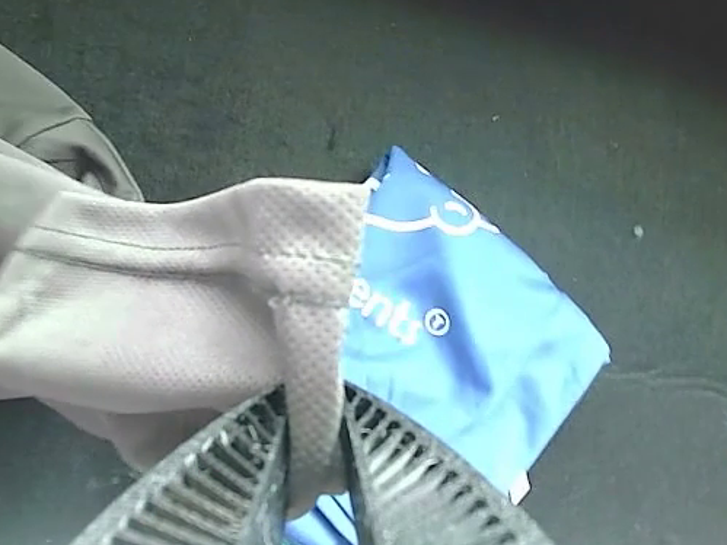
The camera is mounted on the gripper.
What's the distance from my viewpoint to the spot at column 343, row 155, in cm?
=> 37.9 cm
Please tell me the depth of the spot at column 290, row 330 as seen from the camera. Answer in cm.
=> 11.6 cm
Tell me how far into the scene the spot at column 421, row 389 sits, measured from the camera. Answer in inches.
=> 12.9 in
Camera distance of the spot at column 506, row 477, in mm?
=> 336 mm
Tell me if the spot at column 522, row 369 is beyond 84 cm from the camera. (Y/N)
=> N
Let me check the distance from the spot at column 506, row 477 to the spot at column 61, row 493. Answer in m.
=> 0.213 m
